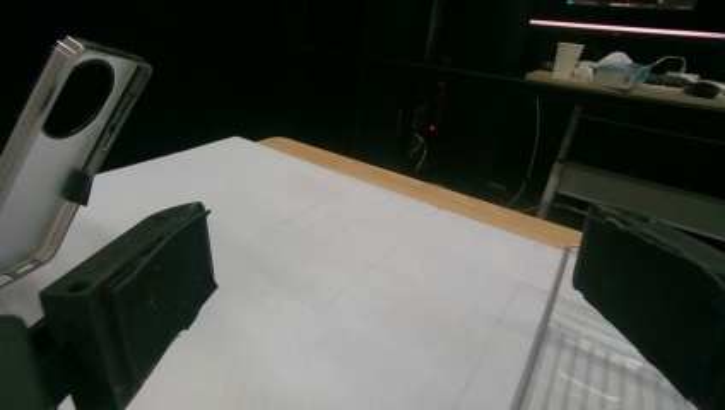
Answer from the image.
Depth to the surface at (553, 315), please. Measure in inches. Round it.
12 in
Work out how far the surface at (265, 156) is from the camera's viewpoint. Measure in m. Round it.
0.59 m
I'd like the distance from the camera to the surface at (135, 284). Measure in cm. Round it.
6 cm
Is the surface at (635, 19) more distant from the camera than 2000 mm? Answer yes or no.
No
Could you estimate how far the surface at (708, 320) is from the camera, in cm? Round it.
6 cm
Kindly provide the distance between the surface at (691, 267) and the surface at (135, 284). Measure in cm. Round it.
10 cm
